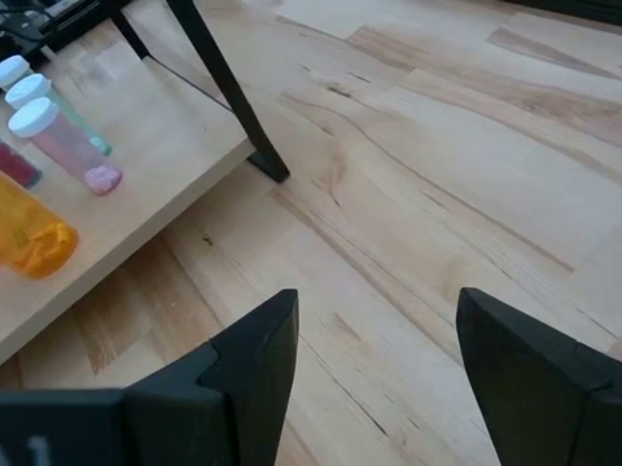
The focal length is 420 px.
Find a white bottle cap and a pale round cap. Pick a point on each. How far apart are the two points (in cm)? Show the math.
White bottle cap: pixel (31, 88), depth: about 25.8 cm
Pale round cap: pixel (34, 117), depth: about 23.5 cm
Gap across the image: about 3.0 cm
Depth gap = 25.8 - 23.5 = 2.3 cm
Straight-line distance = sqrt(gap across the image^2 + depth gap^2) = sqrt(3.0^2 + 2.3^2) = 3.8 cm
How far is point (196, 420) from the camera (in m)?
0.05
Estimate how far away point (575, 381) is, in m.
0.06
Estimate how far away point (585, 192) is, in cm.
22.3
